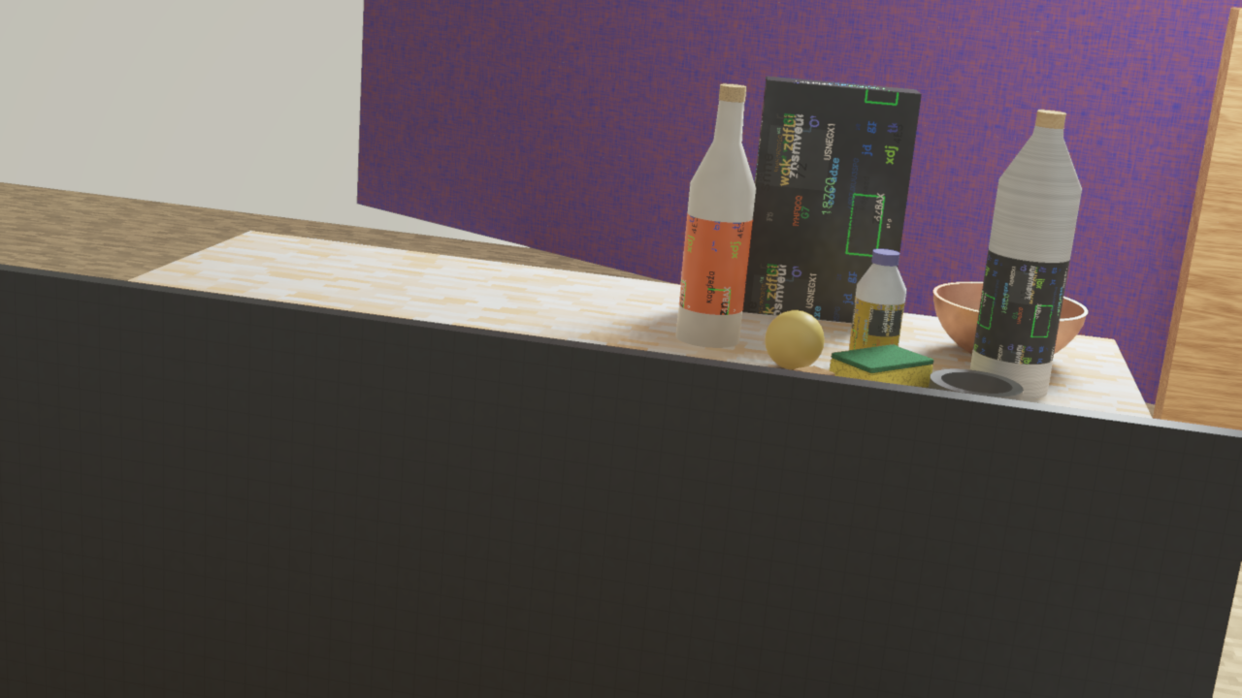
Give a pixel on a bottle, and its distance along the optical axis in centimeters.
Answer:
[718, 234], 169.5 centimeters

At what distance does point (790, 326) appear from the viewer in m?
1.64

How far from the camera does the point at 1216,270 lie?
3.95 meters

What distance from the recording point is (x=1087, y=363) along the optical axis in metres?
1.81

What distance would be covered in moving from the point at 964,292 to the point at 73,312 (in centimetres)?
106.9

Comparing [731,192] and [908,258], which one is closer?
[731,192]

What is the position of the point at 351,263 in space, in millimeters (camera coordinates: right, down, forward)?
(-363, -116, 1994)

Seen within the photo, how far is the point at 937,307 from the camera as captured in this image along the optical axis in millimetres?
1783

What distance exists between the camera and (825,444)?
124.9 centimetres

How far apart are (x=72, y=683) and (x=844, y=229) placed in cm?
104.0

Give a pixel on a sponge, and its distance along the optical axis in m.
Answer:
(883,365), 1.573 m

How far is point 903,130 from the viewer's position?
1831 mm

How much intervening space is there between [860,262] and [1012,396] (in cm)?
37.6

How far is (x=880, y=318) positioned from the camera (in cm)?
166.9

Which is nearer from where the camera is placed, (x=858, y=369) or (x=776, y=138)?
(x=858, y=369)

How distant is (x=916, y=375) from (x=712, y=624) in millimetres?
436

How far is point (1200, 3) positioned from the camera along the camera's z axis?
465.1 cm

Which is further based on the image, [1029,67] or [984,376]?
[1029,67]

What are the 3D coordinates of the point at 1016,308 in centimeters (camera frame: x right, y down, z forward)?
(43.0, -4.4, 160.8)
